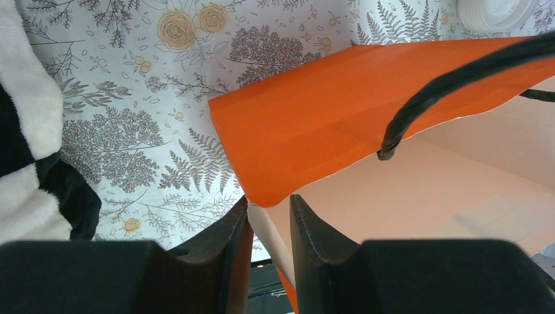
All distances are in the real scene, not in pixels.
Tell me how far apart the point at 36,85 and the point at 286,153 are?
24.5 centimetres

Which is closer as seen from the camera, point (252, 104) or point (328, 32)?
point (252, 104)

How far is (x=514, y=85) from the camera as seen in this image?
0.449 ft

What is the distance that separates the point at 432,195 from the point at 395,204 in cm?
3.2

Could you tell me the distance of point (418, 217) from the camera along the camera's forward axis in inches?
8.80

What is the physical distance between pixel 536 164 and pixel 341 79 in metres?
0.162

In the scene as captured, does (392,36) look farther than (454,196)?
Yes

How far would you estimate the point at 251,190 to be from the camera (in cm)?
12.8

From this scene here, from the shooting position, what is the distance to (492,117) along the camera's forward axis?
23.6cm

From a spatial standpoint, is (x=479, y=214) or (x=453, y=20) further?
(x=453, y=20)

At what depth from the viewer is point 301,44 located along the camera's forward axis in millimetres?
355

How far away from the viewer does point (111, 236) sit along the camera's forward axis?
37.1 cm

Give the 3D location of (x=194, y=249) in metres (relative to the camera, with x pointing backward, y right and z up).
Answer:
(-0.074, -0.022, -0.024)

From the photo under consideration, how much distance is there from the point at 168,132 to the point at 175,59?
8.6 centimetres

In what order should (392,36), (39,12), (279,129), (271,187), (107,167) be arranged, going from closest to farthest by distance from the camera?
(271,187) → (279,129) → (39,12) → (107,167) → (392,36)

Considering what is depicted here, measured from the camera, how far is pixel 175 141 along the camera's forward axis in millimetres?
352

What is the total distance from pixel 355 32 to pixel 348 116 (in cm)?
25.0

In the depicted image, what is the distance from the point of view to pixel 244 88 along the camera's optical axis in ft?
1.119

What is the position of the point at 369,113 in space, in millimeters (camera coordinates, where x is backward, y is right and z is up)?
(-161, 52, 24)

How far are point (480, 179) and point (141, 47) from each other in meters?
0.354

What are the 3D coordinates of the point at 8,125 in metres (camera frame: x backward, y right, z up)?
(-0.229, -0.217, 0.025)

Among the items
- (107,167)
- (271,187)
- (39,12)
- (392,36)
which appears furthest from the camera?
(392,36)

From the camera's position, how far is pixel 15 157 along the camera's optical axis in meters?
0.237
